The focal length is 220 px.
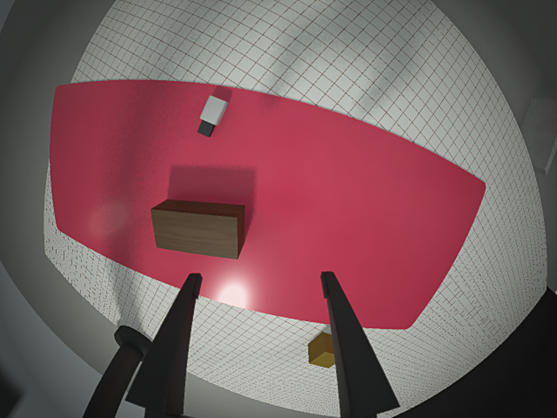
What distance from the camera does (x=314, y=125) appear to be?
16.8 centimetres

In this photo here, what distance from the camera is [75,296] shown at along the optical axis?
129.2 cm

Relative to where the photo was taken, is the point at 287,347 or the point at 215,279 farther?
the point at 287,347

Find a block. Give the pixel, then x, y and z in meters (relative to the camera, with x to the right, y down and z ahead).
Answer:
(199, 227), at (-0.065, 0.015, 0.170)

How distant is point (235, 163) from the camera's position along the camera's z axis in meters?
0.182

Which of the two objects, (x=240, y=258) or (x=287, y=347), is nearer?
(x=240, y=258)

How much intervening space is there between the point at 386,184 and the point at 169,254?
0.235 m

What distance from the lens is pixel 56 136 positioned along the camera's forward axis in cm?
17.5

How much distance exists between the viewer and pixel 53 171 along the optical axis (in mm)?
191

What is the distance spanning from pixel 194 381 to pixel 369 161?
92.92 inches

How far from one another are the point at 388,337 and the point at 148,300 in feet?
1.147

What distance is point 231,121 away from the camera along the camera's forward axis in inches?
6.68

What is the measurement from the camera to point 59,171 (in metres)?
0.191

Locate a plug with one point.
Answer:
(211,115)

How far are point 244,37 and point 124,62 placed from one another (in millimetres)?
132

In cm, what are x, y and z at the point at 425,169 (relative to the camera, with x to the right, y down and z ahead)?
(14.0, -3.8, 17.3)

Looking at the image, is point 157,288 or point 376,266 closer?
point 376,266

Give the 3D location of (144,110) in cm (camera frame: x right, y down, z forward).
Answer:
(-12.9, -9.5, 16.7)

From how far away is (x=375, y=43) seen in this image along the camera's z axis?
13.9cm
